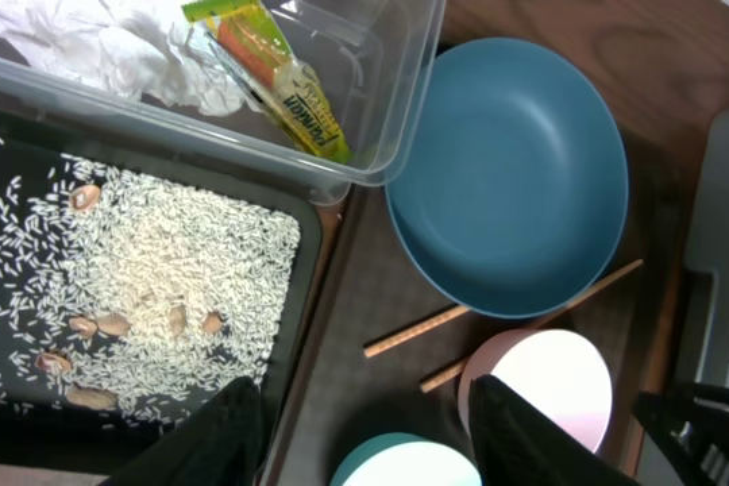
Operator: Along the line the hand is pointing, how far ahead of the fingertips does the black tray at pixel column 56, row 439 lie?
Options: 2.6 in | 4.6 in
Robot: 4.6 in
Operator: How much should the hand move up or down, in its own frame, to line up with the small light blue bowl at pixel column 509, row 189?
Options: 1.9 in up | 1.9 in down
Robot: 1.9 in down
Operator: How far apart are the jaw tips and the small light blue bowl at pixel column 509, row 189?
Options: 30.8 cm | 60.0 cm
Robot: 30.8 cm
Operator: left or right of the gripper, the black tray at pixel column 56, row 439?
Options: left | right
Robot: left
